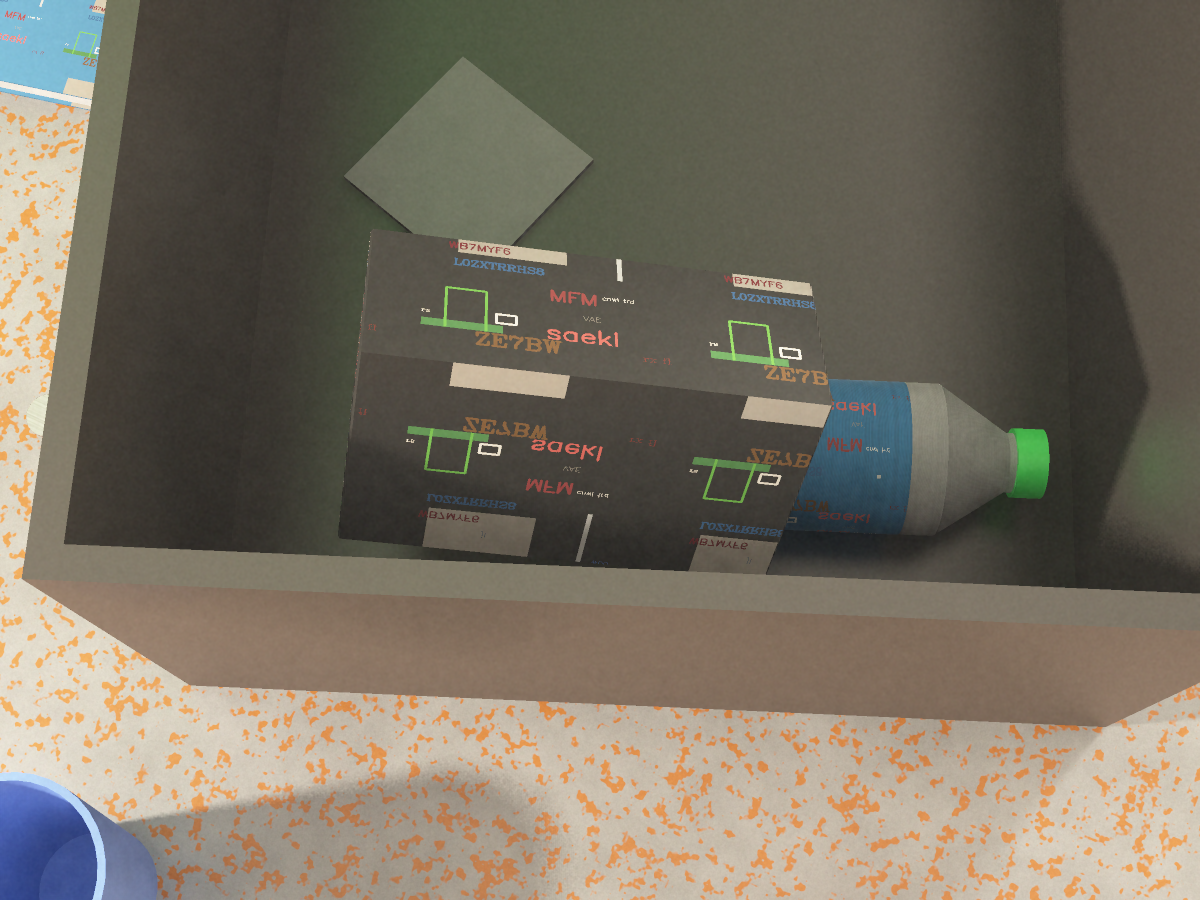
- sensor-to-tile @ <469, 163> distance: 811 mm
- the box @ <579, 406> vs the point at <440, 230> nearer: the box @ <579, 406>
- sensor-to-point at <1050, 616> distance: 530 mm
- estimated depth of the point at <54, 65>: 820 mm
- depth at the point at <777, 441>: 604 mm
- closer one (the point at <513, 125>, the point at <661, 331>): the point at <661, 331>
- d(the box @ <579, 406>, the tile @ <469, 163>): 259 mm
